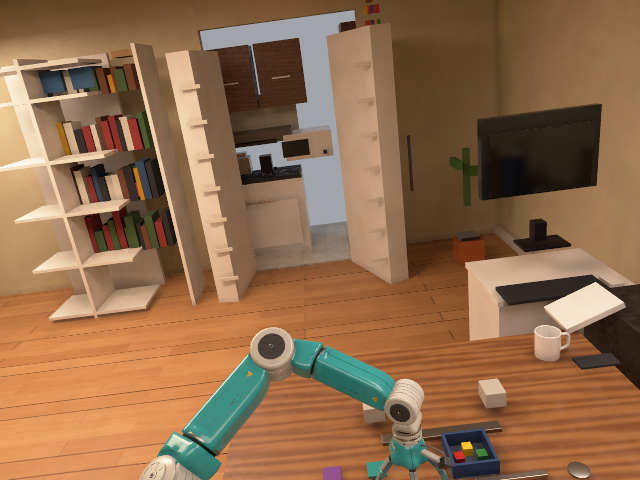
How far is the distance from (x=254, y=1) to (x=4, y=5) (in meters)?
2.139

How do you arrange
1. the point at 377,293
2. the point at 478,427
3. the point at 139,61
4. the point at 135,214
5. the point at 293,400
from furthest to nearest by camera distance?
the point at 135,214, the point at 377,293, the point at 139,61, the point at 293,400, the point at 478,427

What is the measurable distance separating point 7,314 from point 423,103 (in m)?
4.390

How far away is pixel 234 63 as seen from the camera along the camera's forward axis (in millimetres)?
4702

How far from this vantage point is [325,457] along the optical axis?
54.12 inches

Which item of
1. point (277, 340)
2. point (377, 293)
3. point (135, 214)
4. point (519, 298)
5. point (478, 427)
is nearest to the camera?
point (277, 340)

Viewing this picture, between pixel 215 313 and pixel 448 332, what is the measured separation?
1898mm

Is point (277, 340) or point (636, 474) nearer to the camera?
point (277, 340)

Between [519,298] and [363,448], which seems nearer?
[363,448]

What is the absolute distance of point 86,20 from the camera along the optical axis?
423.3 centimetres

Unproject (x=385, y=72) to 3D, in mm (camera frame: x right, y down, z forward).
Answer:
(488, -1247, 3626)

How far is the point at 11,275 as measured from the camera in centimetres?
500.0

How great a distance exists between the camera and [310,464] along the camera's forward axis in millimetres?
1357

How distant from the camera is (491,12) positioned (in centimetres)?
430.4

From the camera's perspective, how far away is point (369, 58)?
11.750 feet

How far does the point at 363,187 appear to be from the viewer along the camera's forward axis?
4166mm

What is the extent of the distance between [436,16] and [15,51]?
3731 millimetres

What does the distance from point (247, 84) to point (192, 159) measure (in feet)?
4.368

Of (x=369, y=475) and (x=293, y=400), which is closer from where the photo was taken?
(x=369, y=475)

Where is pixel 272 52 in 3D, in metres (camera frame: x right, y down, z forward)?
(-0.456, -1.802, 4.679)

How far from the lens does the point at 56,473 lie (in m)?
2.550

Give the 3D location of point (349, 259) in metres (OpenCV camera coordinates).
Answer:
(0.289, 0.191, 4.778)

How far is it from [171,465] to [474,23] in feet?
14.687
